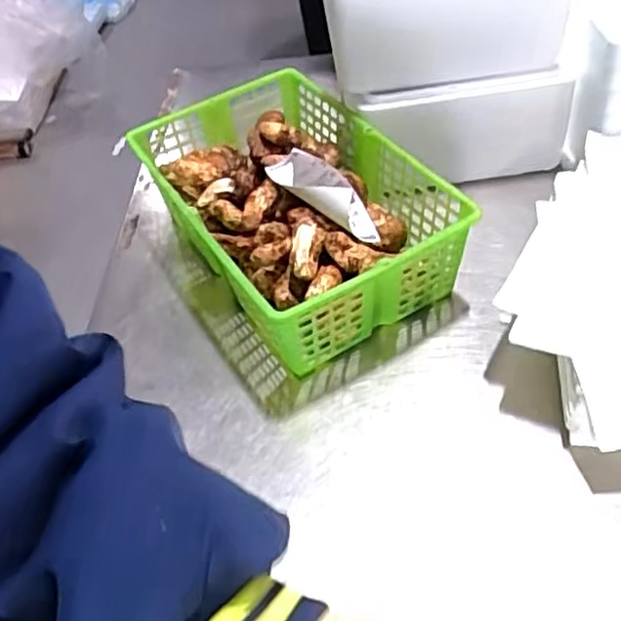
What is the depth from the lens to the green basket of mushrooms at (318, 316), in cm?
71.4
